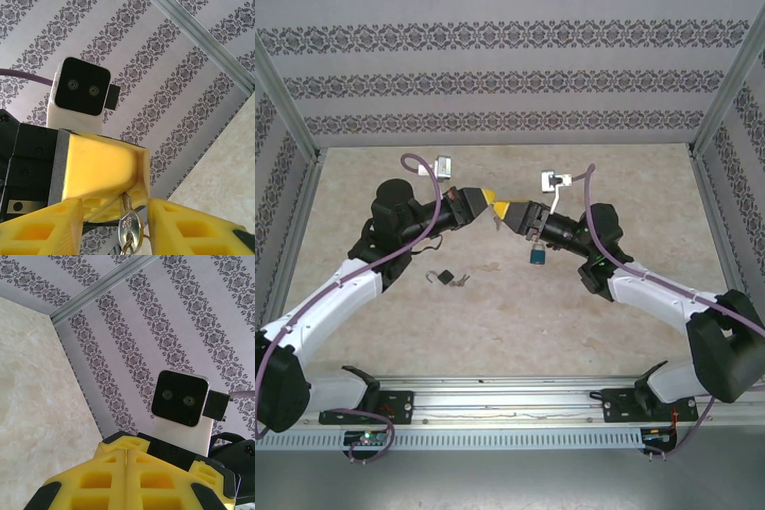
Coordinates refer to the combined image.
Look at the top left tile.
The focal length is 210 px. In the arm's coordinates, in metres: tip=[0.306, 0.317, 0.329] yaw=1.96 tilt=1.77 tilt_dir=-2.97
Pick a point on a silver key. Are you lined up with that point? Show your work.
Silver key: at (130, 225)
Going straight down, the gripper lands at: (115, 208)
Offset right in the image ≈ 0.000 m
Offset up in the image ≈ -0.004 m
Image right, in the arm's axes = (cos(yaw), sin(yaw)) = (cos(1.96), sin(1.96)) = (-0.379, 0.925)
Image up, in the arm's axes = (-sin(yaw), cos(yaw)) = (-0.925, -0.379)
Move = offset right · image right + offset up · image up = 0.000 · (-0.379, 0.925) + (-0.004) · (-0.925, -0.379) = (0.004, 0.002) m
New position = tip + move = (0.306, 0.317) + (0.004, 0.002) = (0.310, 0.319) m
Distance to move = √(0.004² + 0.002²) = 0.004 m
Lined up (within 0.02 m)? 0.004 < 0.02, so yes
